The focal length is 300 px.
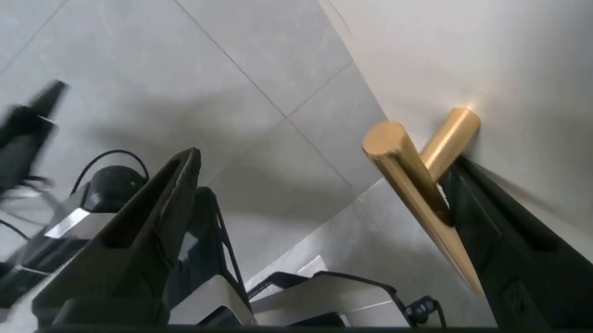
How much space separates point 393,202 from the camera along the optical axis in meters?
0.827

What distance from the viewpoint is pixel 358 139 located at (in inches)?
29.12

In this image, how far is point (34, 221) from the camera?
63.5 cm
